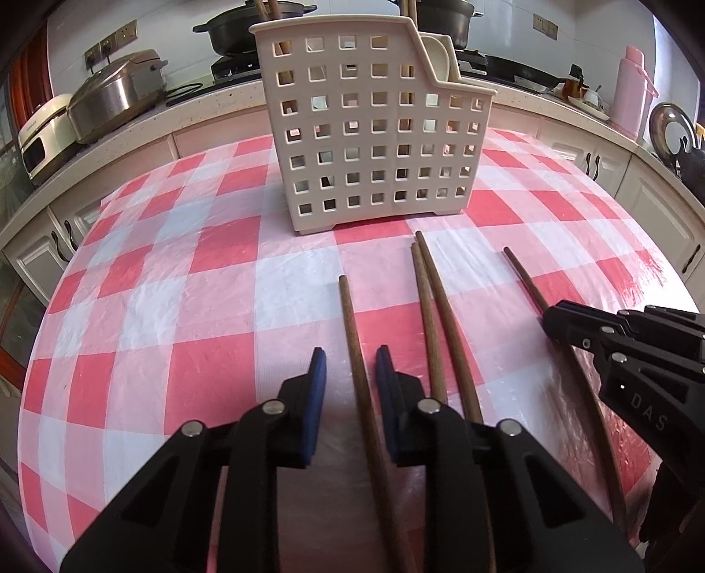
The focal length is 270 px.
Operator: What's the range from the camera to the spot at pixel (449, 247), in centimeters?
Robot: Around 18.1 cm.
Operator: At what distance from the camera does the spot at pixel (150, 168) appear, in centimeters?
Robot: I'd estimate 34.4 cm.
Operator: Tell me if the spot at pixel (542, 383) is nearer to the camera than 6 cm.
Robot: No
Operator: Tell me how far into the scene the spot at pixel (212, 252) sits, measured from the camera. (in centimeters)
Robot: About 18.9 cm.
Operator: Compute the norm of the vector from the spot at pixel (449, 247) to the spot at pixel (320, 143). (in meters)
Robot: My estimate is 0.110 m.
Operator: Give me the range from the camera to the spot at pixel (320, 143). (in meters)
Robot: I'd estimate 0.142 m.
